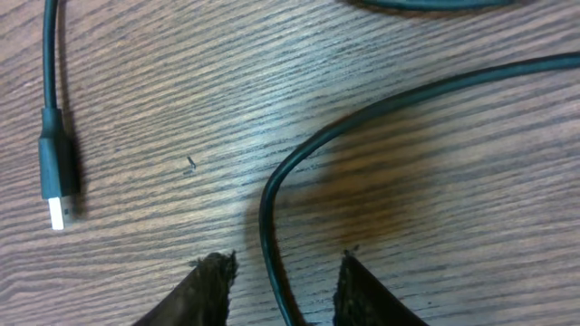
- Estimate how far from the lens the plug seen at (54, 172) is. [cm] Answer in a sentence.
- In this image, the depth of the plug seen at (54, 172) is roughly 11.7 centimetres.
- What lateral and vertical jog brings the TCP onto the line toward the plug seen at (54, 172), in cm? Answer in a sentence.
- You point straight at the plug seen at (54, 172) after moving 9.3 centimetres to the left and 1.9 centimetres up.
